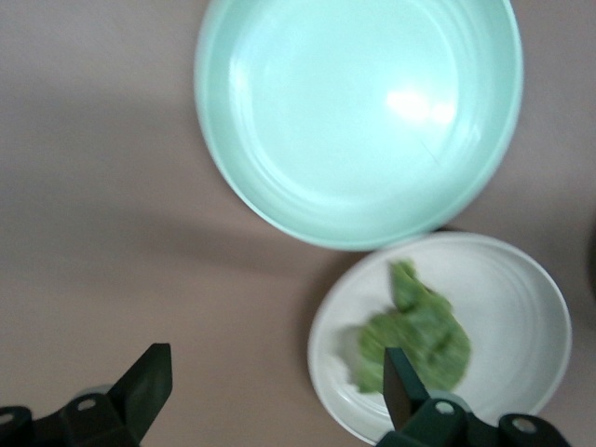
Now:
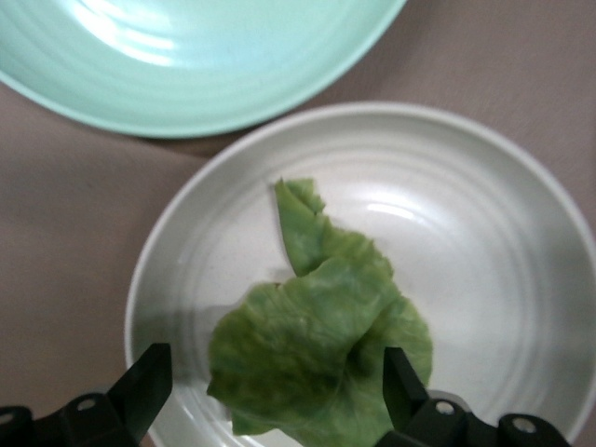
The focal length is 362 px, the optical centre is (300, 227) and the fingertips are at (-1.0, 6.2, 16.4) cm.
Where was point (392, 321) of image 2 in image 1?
[452, 338]
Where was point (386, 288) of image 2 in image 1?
[450, 321]
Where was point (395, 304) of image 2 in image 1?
[454, 329]
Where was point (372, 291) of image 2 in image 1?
[443, 324]
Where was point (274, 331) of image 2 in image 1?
[386, 340]
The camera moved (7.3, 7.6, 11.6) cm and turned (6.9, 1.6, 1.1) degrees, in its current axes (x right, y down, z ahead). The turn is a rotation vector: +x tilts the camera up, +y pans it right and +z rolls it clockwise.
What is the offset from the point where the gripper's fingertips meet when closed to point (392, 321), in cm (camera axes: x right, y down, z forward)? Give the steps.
Same point in image 1: (452, 338)
Lens distortion: small
Corrected for the turn = (452, 338) rotated by (-6.9, -1.6, -1.1) degrees = (449, 383)
Shift in y = 383 - 321 = 62 px
Pixels from centre = 383 - 227 = 156 px
Depth = (focal length * move down - pixels from centre * move ahead) / shift = (362 * 7.6 - 156 * 11.6) / 62 = (2751.2 - 1809.6) / 62 = 941.6 / 62 = 15.2 cm
Right of the camera = (x - centre x) * depth / focal length = (392 - 300) * 15.2 / 362 = 3.9 cm
Down from the camera = (y - centre y) * depth / focal length = (321 - 227) * 15.2 / 362 = 3.9 cm
Offset = (right, down, depth) - fingertips = (3.9, 3.9, 15.2) - (-1.0, 6.2, 16.4) = (4.9, -2.3, -1.2) cm
Between the fingers? no
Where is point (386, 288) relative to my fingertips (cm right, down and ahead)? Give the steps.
Same point in image 1: (450, 321)
Lens distortion: small
Corrected for the turn = (450, 321) rotated by (-6.9, -1.6, -1.1) degrees = (446, 365)
Shift in y = 365 - 288 = 77 px
Pixels from centre = 365 - 227 = 138 px
Depth = (focal length * move down - pixels from centre * move ahead) / shift = (362 * 7.6 - 138 * 11.6) / 77 = (2751.2 - 1600.8) / 77 = 1150.4 / 77 = 14.9 cm
Right of the camera = (x - centre x) * depth / focal length = (386 - 300) * 14.9 / 362 = 3.5 cm
Down from the camera = (y - centre y) * depth / focal length = (288 - 227) * 14.9 / 362 = 2.5 cm
Offset = (right, down, depth) - fingertips = (3.5, 2.5, 14.9) - (-1.0, 6.2, 16.4) = (4.5, -3.7, -1.5) cm
Between the fingers? no
